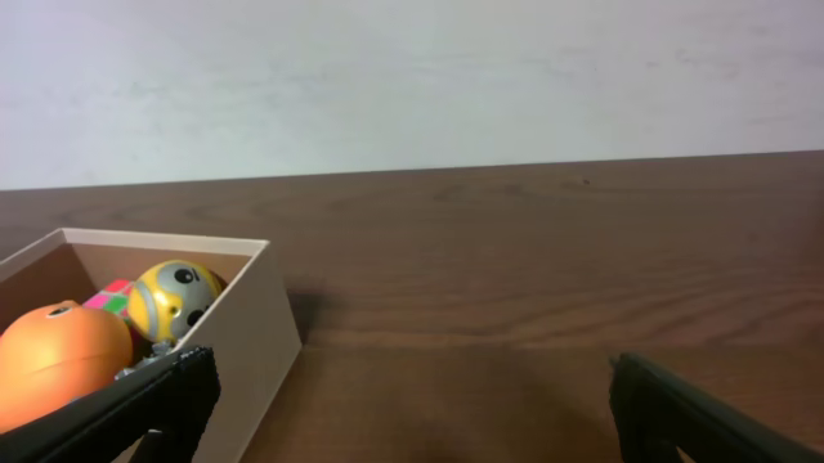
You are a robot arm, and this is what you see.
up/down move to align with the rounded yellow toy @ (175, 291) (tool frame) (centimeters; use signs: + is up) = -7.8
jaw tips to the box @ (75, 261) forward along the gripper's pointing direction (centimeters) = 20.8
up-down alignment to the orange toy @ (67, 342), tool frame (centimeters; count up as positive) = -8.2
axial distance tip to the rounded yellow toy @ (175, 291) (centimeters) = 15.7
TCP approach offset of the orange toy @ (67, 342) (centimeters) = 11.0
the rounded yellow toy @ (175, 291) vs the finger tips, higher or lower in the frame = higher
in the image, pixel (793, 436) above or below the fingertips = below
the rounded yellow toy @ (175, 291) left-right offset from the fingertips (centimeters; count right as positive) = -15.3
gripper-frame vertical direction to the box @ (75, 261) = down
